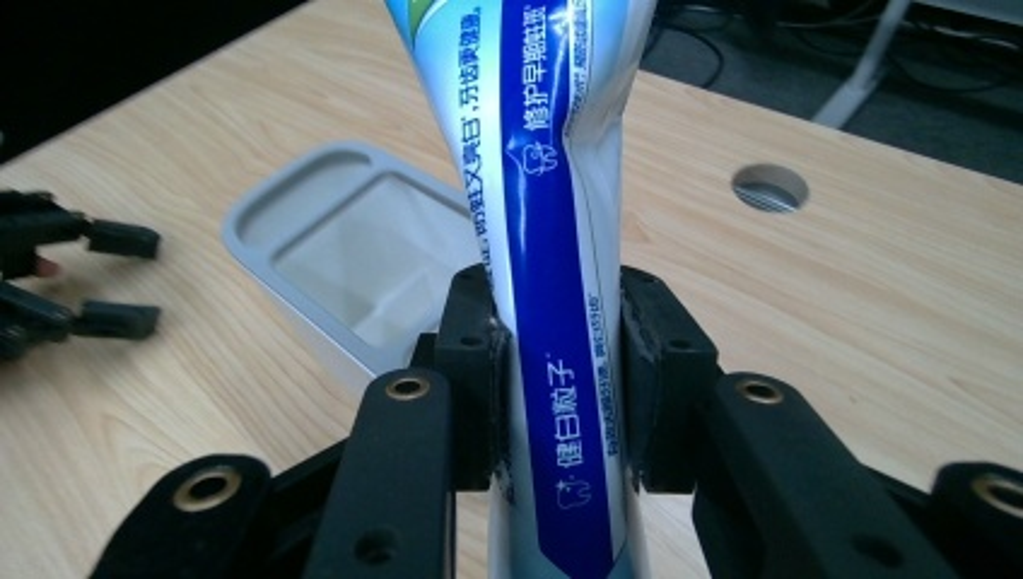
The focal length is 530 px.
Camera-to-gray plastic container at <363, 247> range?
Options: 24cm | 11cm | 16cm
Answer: 24cm
